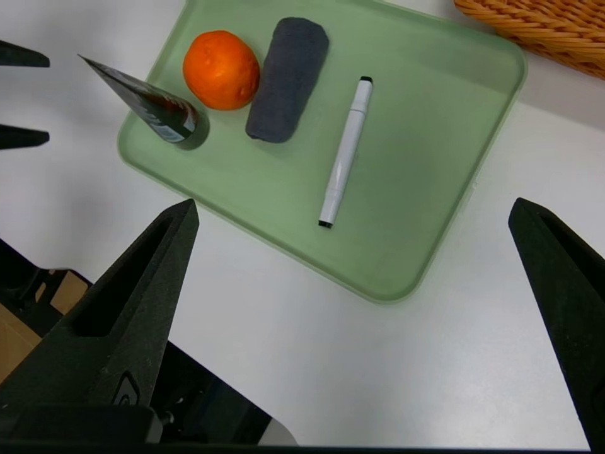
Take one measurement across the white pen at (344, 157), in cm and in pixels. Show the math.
Actual span ≈ 15.1 cm
Endpoints: (324, 226), (368, 76)
Span in the image = √((368 − 324)² + (226 − 76)²) = 156 px
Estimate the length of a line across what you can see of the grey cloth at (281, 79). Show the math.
Actual span ≈ 5.2 cm
Endpoints: (262, 73), (312, 89)
Span in the image = √((312 − 262)² + (89 − 73)²) = 52 px
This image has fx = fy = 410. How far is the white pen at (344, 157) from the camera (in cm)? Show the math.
Distance = focal length × actual span / span in the image = 410 × 15.1 / 156 = 39.7 cm
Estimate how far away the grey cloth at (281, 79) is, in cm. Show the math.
Distance = focal length × actual span / span in the image = 410 × 5.2 / 52 = 41.0 cm
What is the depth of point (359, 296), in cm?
38.2
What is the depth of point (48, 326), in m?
0.602
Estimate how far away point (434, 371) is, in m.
0.354
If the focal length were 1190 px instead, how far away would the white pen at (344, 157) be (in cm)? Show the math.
Distance = focal length × actual span / span in the image = 1190 × 15.1 / 156 = 115.2 cm
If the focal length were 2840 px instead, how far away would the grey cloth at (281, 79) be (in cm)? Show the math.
Distance = focal length × actual span / span in the image = 2840 × 5.2 / 52 = 284.0 cm
